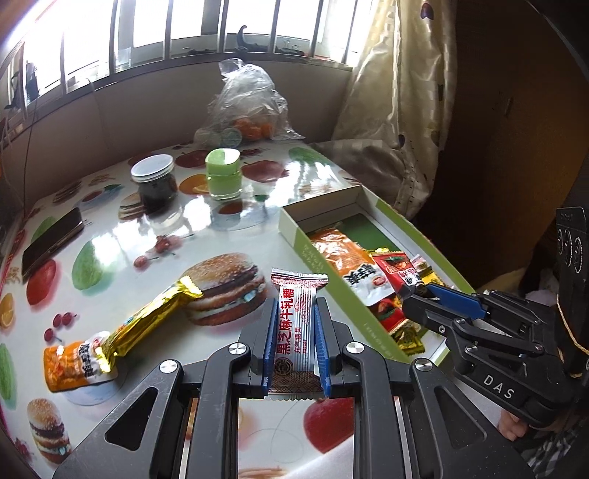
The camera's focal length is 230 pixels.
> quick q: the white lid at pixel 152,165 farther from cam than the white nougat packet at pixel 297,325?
Yes
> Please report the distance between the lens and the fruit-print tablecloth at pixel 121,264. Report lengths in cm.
Depth: 22 centimeters.
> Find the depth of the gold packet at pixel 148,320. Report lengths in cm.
Roughly 17 centimeters from the viewpoint.
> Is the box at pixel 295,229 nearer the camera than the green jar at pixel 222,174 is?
Yes
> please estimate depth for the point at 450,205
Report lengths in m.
0.80 meters from the camera.
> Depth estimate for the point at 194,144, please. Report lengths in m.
0.44 meters from the camera.
